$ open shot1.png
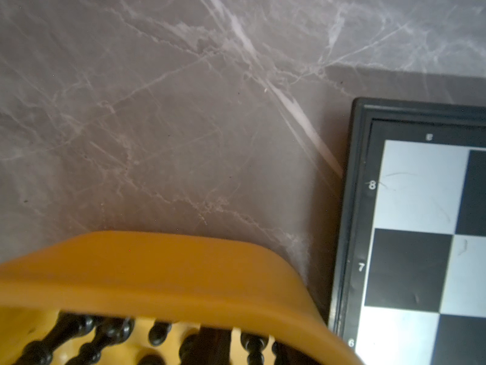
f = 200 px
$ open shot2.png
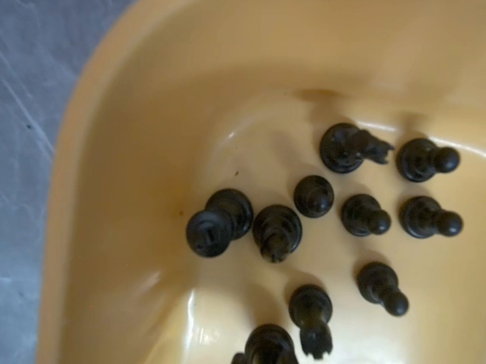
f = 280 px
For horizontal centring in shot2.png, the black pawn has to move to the left.
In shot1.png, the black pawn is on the left.
